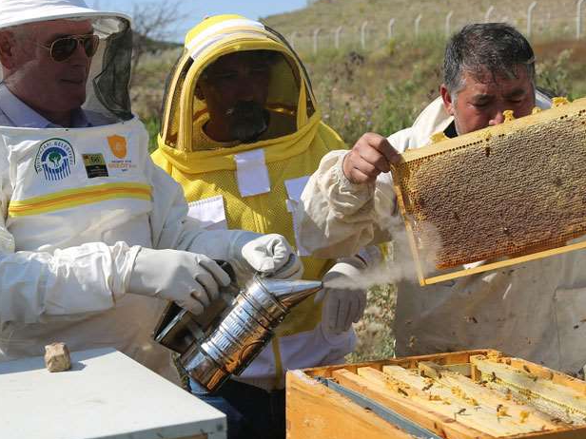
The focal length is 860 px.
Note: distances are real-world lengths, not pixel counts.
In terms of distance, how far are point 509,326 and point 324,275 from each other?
726mm

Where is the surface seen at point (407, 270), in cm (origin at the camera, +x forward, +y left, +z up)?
(303, -41, -18)

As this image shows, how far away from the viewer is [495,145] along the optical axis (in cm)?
265

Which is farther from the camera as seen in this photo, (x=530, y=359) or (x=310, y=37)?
(x=310, y=37)

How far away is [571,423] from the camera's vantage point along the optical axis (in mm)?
2012

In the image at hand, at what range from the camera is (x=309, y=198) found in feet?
9.90

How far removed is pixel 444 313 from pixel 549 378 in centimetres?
69

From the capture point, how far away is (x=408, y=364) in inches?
102

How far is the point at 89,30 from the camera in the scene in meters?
3.02

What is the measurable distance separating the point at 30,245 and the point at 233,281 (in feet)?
2.12

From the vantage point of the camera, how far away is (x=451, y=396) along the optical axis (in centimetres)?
223

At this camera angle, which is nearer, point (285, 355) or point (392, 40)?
point (285, 355)

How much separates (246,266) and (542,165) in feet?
3.30

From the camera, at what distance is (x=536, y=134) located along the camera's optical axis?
8.56 feet

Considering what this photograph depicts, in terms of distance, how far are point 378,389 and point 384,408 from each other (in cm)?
15

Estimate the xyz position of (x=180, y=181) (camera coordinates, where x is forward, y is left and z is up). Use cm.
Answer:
(339, 44, 15)

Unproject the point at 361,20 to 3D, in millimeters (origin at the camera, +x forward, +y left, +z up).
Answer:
(44181, -3520, 10314)

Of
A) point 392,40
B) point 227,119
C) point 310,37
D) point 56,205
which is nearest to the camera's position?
point 56,205

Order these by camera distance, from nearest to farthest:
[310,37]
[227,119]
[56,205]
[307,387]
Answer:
[307,387], [56,205], [227,119], [310,37]

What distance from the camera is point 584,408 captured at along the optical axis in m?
2.13

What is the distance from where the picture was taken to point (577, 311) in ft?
9.80

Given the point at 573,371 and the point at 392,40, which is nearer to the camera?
the point at 573,371

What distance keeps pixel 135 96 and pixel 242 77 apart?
1651 cm
